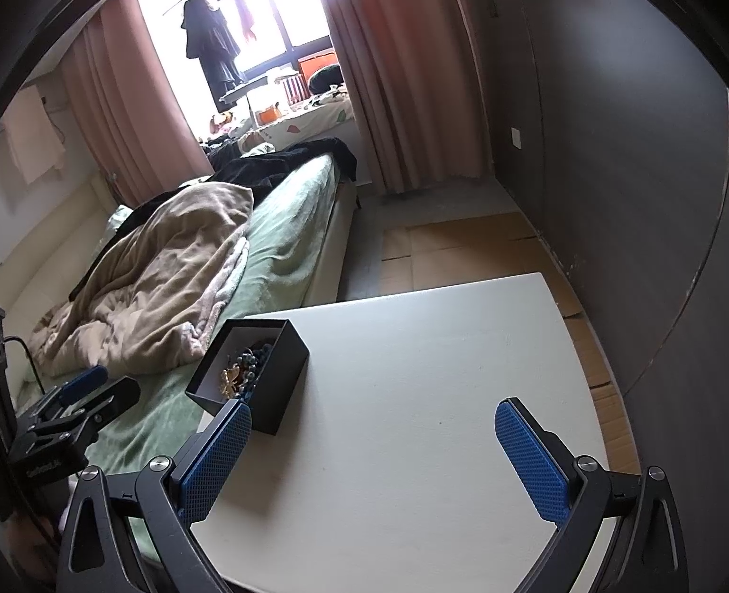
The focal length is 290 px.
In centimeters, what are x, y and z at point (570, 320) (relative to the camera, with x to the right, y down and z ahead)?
(62.9, 6.1, 73.0)

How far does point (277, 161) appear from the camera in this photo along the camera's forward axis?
1.071 meters

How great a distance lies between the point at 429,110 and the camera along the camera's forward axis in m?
1.265

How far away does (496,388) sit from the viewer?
24.3 centimetres

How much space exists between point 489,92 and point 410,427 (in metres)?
1.568

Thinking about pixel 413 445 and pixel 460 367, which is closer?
pixel 413 445

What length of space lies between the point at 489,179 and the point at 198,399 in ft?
5.746

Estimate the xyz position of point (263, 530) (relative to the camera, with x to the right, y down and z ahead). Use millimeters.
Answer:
(-96, 213, 194)

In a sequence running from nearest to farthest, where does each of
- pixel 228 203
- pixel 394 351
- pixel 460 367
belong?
pixel 460 367
pixel 394 351
pixel 228 203

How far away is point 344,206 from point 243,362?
3.398 ft

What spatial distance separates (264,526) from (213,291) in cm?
42.2

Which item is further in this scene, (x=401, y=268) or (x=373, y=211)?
(x=373, y=211)

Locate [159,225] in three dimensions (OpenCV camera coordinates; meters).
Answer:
(-0.540, -0.197, 0.616)

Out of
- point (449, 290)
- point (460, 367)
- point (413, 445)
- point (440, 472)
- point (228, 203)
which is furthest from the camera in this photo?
point (228, 203)

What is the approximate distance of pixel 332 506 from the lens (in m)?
0.204

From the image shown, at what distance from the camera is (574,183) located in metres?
0.662

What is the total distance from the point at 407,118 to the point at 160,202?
1.207 m

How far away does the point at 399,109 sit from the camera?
1.266 metres

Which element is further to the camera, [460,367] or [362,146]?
[362,146]

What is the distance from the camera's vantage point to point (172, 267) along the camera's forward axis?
542 mm

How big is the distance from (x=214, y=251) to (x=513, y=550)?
2.356 feet

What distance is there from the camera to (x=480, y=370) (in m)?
0.263

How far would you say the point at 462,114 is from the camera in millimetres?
1229
